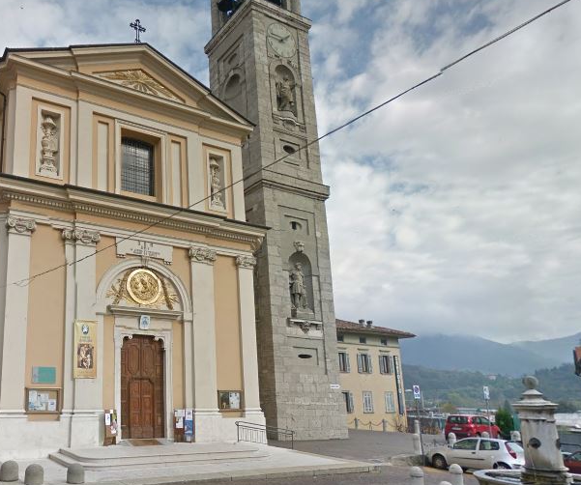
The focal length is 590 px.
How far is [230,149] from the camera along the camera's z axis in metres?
24.8

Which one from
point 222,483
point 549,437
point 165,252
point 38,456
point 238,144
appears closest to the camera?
point 549,437

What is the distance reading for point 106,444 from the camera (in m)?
18.1

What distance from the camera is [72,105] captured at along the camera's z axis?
2080 cm

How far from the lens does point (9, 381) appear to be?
17058mm

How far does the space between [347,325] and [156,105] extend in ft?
91.6

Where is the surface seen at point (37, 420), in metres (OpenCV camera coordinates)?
(-7.04, 4.94, 17.17)

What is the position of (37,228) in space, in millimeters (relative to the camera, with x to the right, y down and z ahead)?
(-7844, -458, 18830)

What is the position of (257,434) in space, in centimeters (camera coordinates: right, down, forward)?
(-114, 669, 2122)

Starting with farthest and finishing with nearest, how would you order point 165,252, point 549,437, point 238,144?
point 238,144, point 165,252, point 549,437

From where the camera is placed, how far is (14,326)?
17574mm

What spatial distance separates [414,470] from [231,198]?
14653 mm

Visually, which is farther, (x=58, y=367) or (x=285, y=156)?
(x=285, y=156)

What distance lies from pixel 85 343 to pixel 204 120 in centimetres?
1004

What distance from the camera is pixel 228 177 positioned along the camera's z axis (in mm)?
24421

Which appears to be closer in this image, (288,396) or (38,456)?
(38,456)

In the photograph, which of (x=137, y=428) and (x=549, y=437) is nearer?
(x=549, y=437)

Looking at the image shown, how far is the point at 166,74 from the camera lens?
23.4 metres

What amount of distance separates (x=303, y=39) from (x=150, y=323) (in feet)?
62.0

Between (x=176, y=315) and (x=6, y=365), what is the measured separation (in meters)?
5.63

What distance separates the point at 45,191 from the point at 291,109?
1499 centimetres

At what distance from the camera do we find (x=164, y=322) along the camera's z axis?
20.8m

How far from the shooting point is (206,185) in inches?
930
